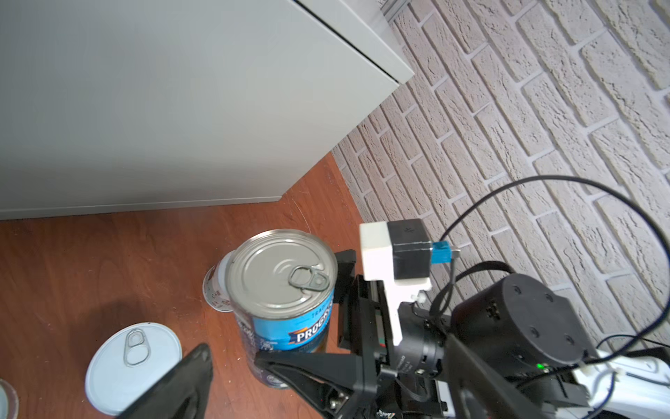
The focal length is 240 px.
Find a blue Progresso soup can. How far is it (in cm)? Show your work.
Location: (282, 266)
Endpoints: (264, 383), (288, 229)
Size in the image = sqrt((288 - 264)**2 + (383 - 229)**2) = 156 px
Actual size ~ 12.9 cm
Distance from the camera = focal length * actual size / size in the image = 240 * 12.9 / 156 = 19.8 cm
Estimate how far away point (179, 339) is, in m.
0.318
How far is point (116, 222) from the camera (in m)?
0.322
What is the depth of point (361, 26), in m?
0.224
